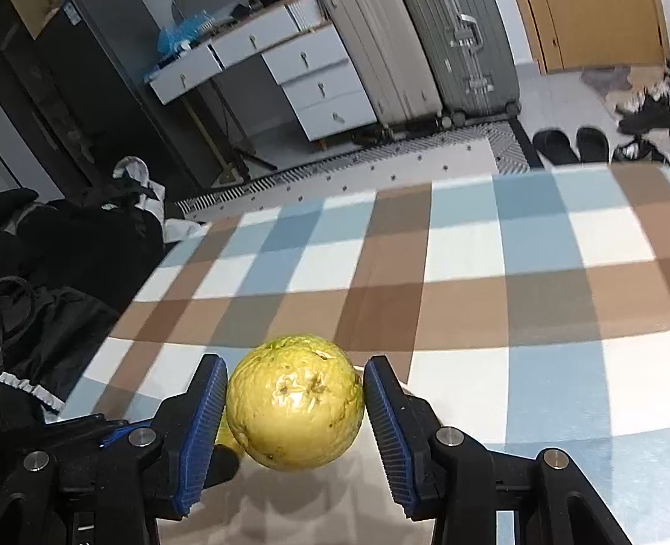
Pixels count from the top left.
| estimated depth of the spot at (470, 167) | 1.18 m |
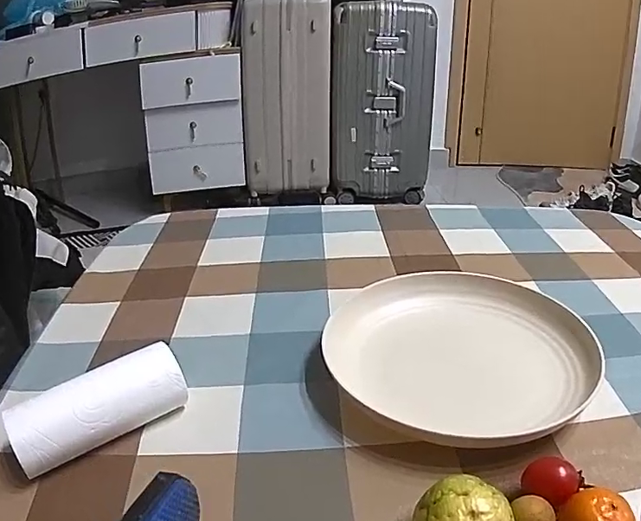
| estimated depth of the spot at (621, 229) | 0.59 m |
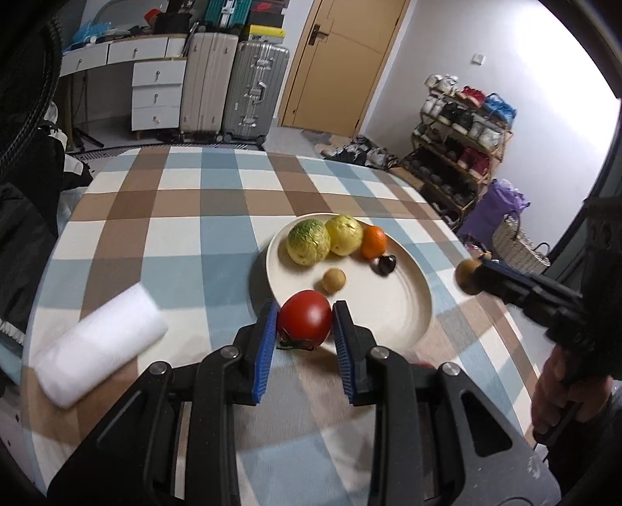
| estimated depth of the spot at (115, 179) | 0.28 m |
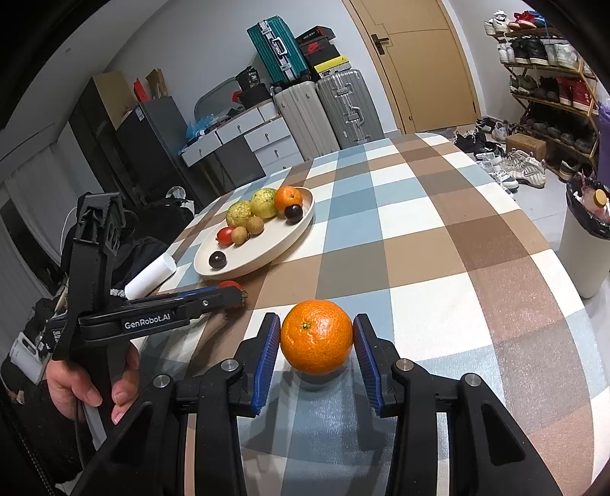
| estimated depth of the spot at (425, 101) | 1.59 m |
